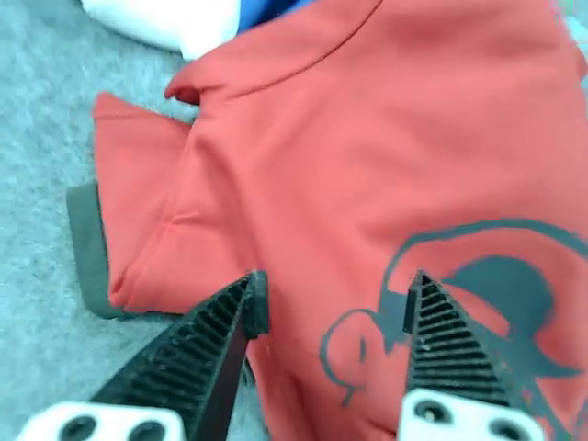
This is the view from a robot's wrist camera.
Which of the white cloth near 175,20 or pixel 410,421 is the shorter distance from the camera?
pixel 410,421

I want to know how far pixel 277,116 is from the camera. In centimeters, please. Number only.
17.1

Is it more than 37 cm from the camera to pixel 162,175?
no

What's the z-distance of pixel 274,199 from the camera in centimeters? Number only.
16.0

